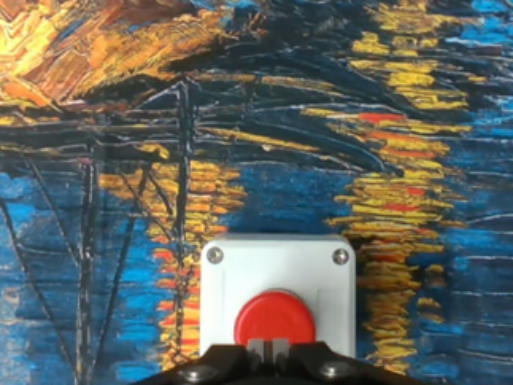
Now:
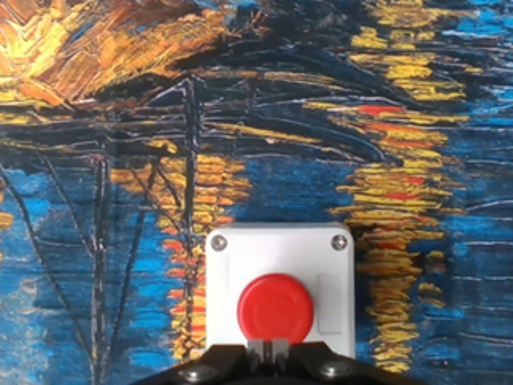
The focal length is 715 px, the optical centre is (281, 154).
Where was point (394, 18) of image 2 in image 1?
[397, 23]
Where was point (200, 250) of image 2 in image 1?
[192, 260]
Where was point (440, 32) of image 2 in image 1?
[444, 39]
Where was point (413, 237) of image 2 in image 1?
[412, 250]
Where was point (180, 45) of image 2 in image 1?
[174, 46]
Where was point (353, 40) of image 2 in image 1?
[354, 45]
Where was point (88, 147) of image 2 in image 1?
[75, 150]
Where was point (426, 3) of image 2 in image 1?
[429, 9]
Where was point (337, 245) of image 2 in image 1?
[338, 260]
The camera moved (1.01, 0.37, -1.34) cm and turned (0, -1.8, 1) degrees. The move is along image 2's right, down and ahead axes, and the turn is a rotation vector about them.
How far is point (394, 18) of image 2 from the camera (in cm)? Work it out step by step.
Same point in image 1: (397, 23)
Lens distortion: small
Corrected for the turn = (397, 23) rotated by (0, 1.8, -1) degrees = (418, 20)
Shift in x = 418 - 394 = 24 px
Pixels from centre = 418 - 281 = 137 px
Depth = (focal length · move right - pixels from centre · move ahead) / shift = (715 · 1.01 - 137 · (-1.34)) / 24 = (722.15 - (-183.58)) / 24 = 905.73 / 24 = 37.7 cm
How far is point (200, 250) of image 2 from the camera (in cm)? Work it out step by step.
Same point in image 1: (192, 260)
Lens distortion: small
Corrected for the turn = (192, 260) rotated by (0, 1.8, -1) degrees = (217, 261)
Shift in x = 217 - 200 = 17 px
Pixels from centre = 217 - 281 = -64 px
Depth = (focal length · move right - pixels from centre · move ahead) / shift = (715 · 1.01 - (-64) · (-1.34)) / 17 = (722.15 - 85.76) / 17 = 636.39 / 17 = 37.4 cm
